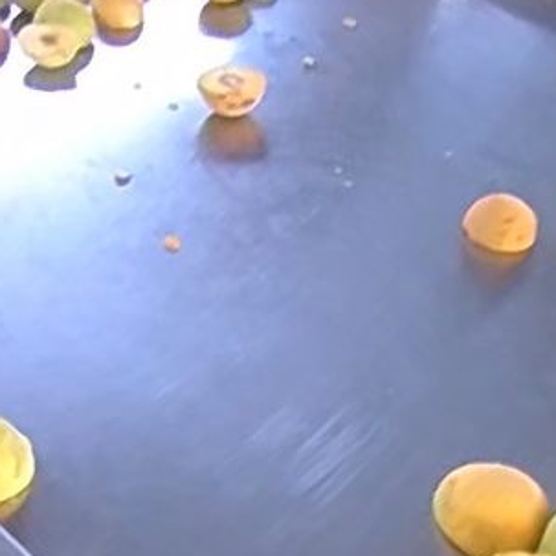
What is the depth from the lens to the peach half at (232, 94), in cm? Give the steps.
Edge pixels: (197, 87), (266, 87)
Actual span parallel to the image plane ≈ 6.8 cm
Span in pixels = 266 - 197 = 69 px
Focal length ≈ 1030 px
Distance = focal length * actual span / span in pixels = 1030 * 6.8 / 69 = 101.5 cm
